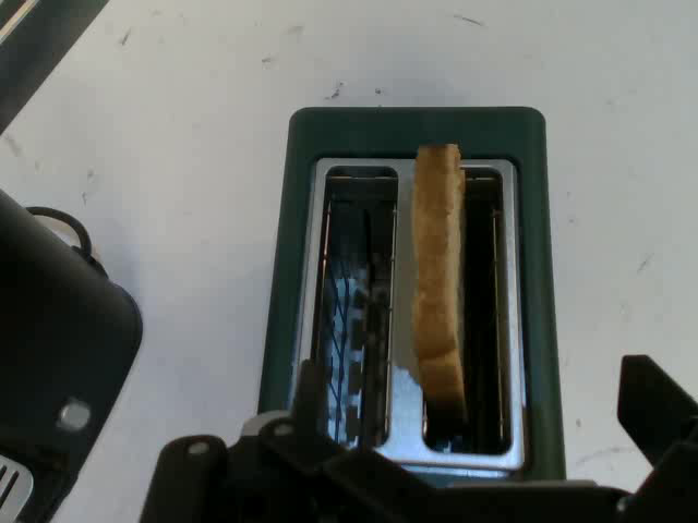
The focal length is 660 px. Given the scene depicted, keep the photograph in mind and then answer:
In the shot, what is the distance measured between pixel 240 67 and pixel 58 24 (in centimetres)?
16.7

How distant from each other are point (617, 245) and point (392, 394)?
0.256 m

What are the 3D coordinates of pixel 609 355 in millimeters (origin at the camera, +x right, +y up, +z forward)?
(165, -61, 424)

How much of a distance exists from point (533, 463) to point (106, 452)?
0.948ft

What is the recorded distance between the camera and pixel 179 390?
43.9 centimetres

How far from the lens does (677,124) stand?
0.484 m

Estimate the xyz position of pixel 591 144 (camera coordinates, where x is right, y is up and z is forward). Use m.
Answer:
(0.176, 0.085, 0.484)

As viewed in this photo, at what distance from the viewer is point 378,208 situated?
341 mm

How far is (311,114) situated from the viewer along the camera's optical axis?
336 mm

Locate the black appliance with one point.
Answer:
[55, 361]

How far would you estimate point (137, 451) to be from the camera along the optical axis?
426 millimetres

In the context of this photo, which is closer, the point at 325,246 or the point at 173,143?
the point at 325,246

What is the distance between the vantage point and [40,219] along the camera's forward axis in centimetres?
49.5

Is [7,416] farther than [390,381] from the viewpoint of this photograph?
Yes

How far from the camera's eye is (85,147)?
52.2 centimetres

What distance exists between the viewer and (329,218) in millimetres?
316

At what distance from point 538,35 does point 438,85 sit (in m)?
0.091

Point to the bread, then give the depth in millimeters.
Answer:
[438,283], 232 millimeters

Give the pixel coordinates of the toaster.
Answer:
(414, 131)

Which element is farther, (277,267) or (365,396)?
(365,396)
